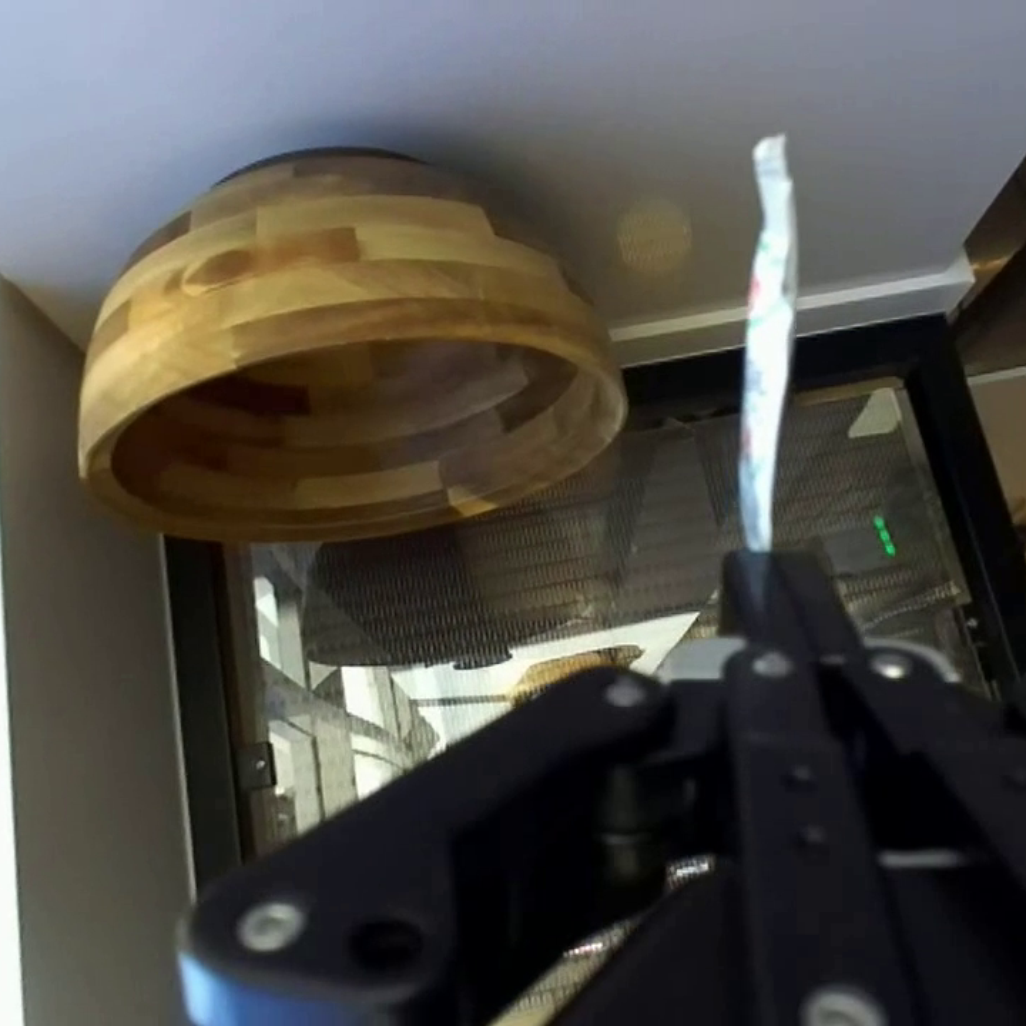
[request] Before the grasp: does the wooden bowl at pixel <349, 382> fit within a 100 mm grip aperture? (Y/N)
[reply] N
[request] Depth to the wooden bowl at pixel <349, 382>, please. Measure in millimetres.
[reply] 671
